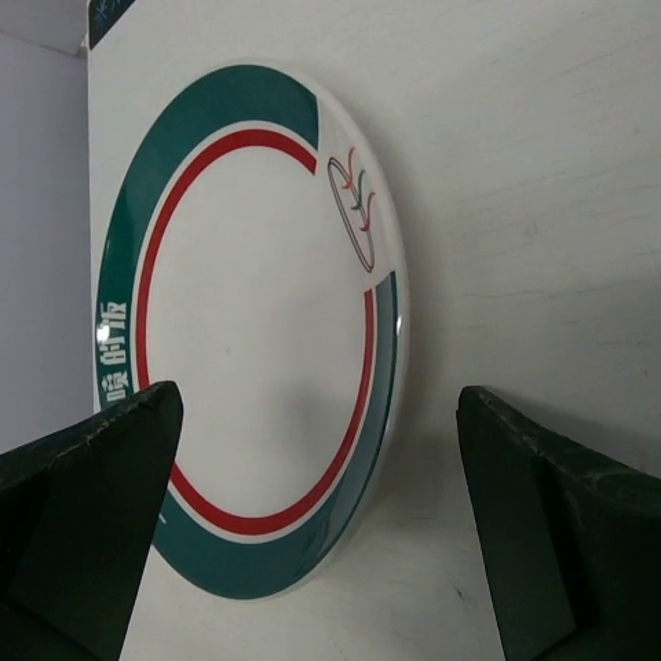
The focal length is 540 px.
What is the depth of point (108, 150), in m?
0.333
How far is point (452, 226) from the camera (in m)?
0.158
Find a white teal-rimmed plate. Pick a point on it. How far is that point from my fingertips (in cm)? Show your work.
Where the fingertips would meet: at (316, 396), depth ~ 14.9 cm
White teal-rimmed plate: at (254, 288), depth ~ 22.3 cm
Forward = object depth - fingertip depth = 22.3 - 14.9 = 7.4 cm
Right of the fingertips ~ -2.9 cm
Down from the fingertips ~ -3.6 cm
Distance = sqrt(forward**2 + right**2 + down**2) = sqrt(7.4**2 + (-2.9)**2 + (-3.6)**2) = 8.7 cm
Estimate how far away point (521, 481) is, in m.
0.096
